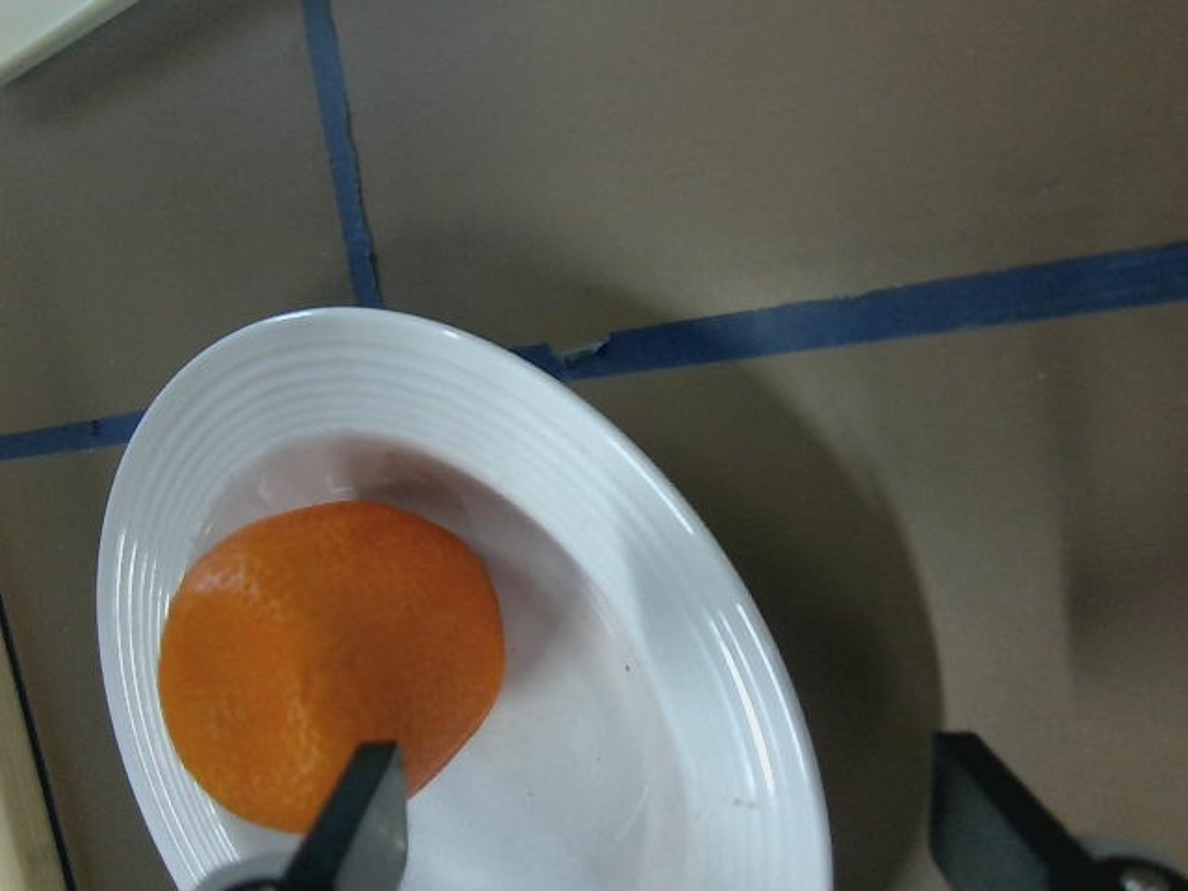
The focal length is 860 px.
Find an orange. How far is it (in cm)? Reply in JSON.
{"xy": [331, 630], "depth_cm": 17.5}
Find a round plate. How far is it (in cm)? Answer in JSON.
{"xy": [641, 752], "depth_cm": 20.4}
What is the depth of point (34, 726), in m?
0.37
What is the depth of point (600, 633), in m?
0.20
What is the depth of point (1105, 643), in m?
0.16
